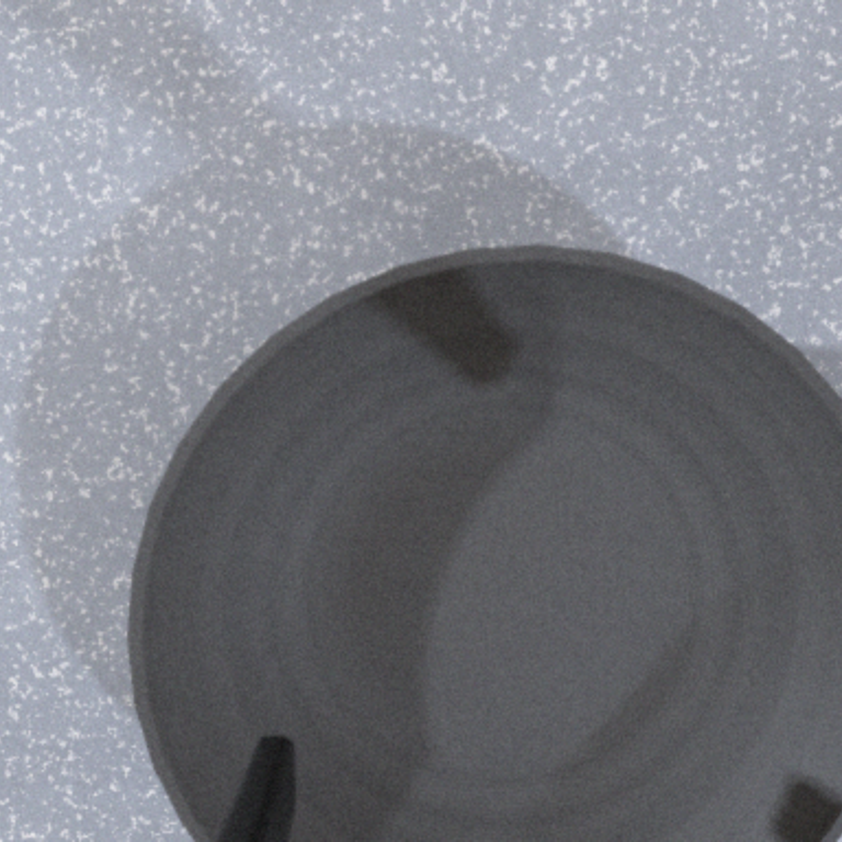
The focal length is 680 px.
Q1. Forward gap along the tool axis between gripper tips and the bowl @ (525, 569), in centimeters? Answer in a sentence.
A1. The bowl @ (525, 569) lies ahead of the gripper tips, along the gripper axis, by 7.1 cm.

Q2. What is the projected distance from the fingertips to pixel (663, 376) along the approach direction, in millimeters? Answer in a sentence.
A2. The forward offset of pixel (663, 376) from the gripper's fingertips along the approach axis is 59 mm.

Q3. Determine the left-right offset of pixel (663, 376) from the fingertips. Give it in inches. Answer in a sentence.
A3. Centering the tool tip on pixel (663, 376) calls for a sideways translation of 1.0 in to the right.

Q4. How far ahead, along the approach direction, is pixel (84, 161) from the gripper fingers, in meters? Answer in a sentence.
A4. The along-axis distance from the fingertips to pixel (84, 161) works out to 0.077 m.

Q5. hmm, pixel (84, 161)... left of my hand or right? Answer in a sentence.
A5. Horizontally, pixel (84, 161) is offset from the gripper to the left.

